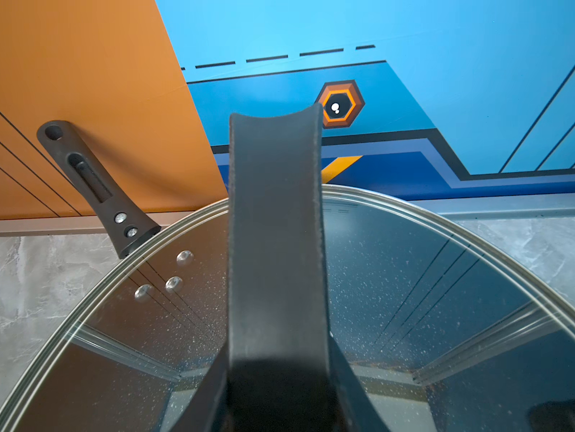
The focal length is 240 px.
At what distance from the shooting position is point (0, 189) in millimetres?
316

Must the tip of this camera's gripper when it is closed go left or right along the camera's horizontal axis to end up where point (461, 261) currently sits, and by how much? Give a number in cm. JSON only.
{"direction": "right", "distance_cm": 11.4}

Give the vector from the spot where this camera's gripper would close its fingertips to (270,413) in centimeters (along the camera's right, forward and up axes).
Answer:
(-0.2, -3.0, -0.1)

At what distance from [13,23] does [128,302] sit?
21.9cm

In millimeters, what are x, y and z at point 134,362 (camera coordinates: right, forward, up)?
(-107, 168, -95)

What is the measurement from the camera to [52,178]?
0.30m

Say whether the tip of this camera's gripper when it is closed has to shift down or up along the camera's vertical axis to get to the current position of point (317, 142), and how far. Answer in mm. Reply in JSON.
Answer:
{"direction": "up", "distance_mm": 75}

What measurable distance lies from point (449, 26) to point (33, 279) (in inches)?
18.52

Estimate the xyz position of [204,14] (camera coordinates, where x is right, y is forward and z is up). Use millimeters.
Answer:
(-61, 174, 139)

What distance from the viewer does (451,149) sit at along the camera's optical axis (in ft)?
0.85

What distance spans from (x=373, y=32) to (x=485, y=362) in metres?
0.22

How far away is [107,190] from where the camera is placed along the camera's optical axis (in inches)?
8.22

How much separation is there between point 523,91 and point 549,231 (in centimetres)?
13.5

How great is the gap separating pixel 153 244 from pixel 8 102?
0.709 feet

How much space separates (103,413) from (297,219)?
177 millimetres

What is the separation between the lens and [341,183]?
0.30m

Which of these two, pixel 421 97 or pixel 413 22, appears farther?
pixel 421 97

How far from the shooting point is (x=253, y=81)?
0.688ft

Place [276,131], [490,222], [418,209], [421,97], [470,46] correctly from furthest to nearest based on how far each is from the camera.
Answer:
[490,222] → [421,97] → [470,46] → [418,209] → [276,131]

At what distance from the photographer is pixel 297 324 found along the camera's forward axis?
7.0cm

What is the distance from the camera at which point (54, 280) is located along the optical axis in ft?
0.89

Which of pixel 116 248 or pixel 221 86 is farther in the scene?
pixel 221 86

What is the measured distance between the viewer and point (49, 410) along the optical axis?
0.13m

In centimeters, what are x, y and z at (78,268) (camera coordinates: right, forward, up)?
(-24.6, 27.7, -5.7)

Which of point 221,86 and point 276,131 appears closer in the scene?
point 276,131

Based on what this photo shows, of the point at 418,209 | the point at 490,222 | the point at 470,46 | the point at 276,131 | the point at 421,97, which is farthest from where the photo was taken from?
the point at 490,222

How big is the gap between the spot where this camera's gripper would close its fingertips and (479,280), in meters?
0.14
